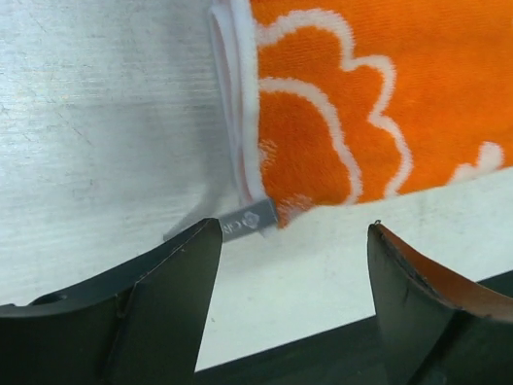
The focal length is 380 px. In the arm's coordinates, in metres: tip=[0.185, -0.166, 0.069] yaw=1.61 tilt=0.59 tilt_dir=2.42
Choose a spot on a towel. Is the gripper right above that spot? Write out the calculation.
Towel: pixel (386, 72)
Spot straight below the gripper: (273, 204)
Error right in the image ≈ 0.060 m
Error up in the image ≈ 0.050 m
Image right, in the arm's axes = (cos(yaw), sin(yaw)) = (cos(1.61), sin(1.61)) = (-0.039, 0.999)
Image up, in the arm's axes = (-sin(yaw), cos(yaw)) = (-0.999, -0.039)
Move = error right · image right + error up · image up = 0.060 · (-0.039, 0.999) + 0.050 · (-0.999, -0.039) = (-0.052, 0.058) m
Target = tip + move = (0.185, -0.166) + (-0.052, 0.058) = (0.133, -0.108) m
Length of the move = √((-0.052)² + 0.058²) = 0.078 m
Lined up (within 0.02 m)? 0.078 ≥ 0.02, so no
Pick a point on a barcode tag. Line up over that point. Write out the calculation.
Barcode tag: pixel (258, 216)
Spot straight below the gripper: (273, 204)
Error right in the image ≈ -0.007 m
Error up in the image ≈ -0.005 m
Image right, in the arm's axes = (cos(yaw), sin(yaw)) = (cos(1.61), sin(1.61)) = (-0.039, 0.999)
Image up, in the arm's axes = (-sin(yaw), cos(yaw)) = (-0.999, -0.039)
Move = error right · image right + error up · image up = -0.007 · (-0.039, 0.999) + (-0.005) · (-0.999, -0.039) = (0.005, -0.007) m
Target = tip + move = (0.185, -0.166) + (0.005, -0.007) = (0.190, -0.173) m
Length of the move = √(0.005² + (-0.007)²) = 0.009 m
Lined up before moving (within 0.02 m)? 0.009 < 0.02, so yes
